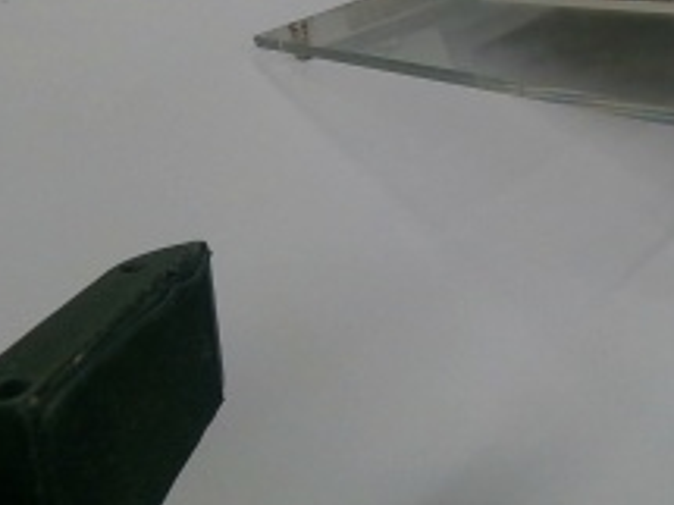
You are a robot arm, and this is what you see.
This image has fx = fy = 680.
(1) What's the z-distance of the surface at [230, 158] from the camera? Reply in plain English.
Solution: From the viewpoint of this photo, the surface at [230, 158] is 9.9 inches away.
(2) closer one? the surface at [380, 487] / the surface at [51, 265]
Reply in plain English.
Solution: Between the surface at [51, 265] and the surface at [380, 487], the nearer to the camera turns out to be the surface at [380, 487].
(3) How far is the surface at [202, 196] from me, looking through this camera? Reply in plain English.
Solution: The photo places the surface at [202, 196] at a depth of 9.3 inches.
